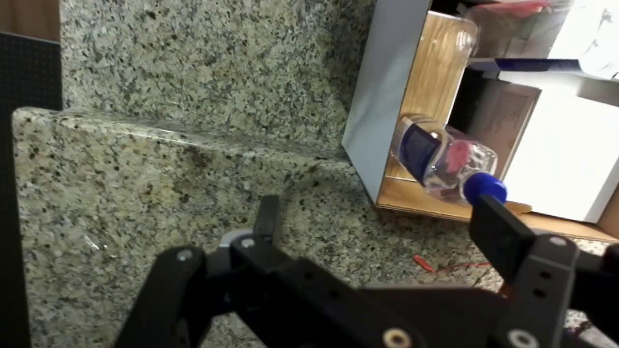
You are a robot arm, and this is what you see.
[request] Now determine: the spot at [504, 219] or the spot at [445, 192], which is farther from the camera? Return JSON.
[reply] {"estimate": "spot at [445, 192]"}
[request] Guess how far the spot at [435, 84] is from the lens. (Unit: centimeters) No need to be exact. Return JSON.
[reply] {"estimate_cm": 43}
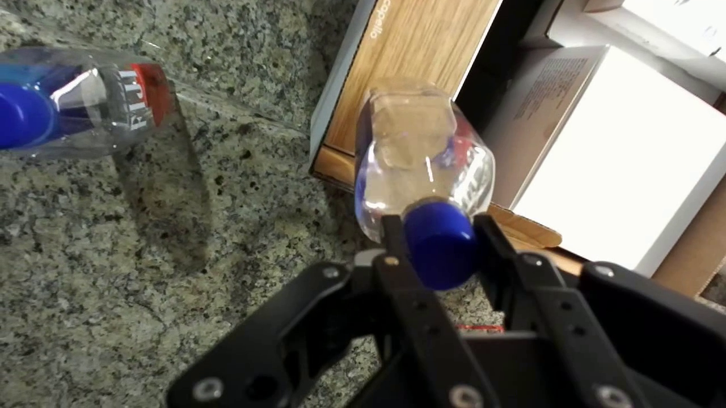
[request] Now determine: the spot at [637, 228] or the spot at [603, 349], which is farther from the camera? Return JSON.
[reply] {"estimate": "spot at [637, 228]"}
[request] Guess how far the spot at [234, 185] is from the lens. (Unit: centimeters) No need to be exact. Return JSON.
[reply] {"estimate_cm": 39}
